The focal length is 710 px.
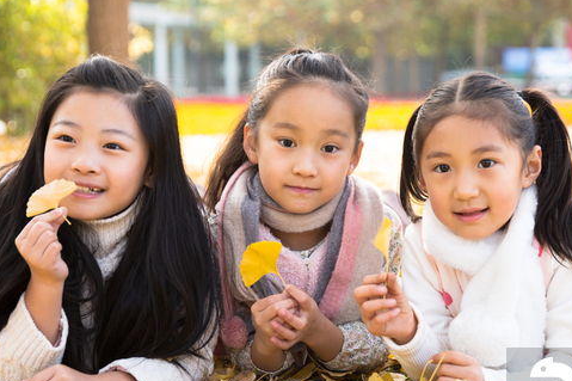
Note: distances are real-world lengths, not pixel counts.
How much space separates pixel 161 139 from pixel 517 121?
3.37ft

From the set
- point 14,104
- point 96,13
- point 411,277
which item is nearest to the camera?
point 411,277

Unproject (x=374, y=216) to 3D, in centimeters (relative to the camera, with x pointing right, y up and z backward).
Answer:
(28, -8, -223)

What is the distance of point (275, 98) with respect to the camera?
84.0 inches

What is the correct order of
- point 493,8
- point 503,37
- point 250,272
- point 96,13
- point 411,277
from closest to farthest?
point 250,272 → point 411,277 → point 96,13 → point 493,8 → point 503,37

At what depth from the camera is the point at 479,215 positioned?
6.35 ft

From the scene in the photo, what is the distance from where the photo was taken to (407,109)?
14.1m

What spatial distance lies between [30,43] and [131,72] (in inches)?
341

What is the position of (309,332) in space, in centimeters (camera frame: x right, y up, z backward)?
(7, -40, -197)

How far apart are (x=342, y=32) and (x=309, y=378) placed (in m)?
25.7

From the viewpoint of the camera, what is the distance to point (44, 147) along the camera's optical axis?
83.3 inches

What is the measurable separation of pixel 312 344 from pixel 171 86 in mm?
1055

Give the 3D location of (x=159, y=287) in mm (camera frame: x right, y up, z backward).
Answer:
(-361, -277, -2030)

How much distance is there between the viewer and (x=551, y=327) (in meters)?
1.96

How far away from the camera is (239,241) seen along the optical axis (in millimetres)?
2170

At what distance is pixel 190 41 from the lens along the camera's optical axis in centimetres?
3695

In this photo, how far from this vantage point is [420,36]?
28.2 m

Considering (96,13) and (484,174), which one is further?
(96,13)

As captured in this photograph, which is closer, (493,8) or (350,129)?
(350,129)

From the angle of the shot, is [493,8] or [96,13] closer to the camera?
[96,13]

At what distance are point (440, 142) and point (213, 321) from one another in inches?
33.9

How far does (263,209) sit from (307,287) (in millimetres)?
280

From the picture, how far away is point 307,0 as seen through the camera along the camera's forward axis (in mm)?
23926
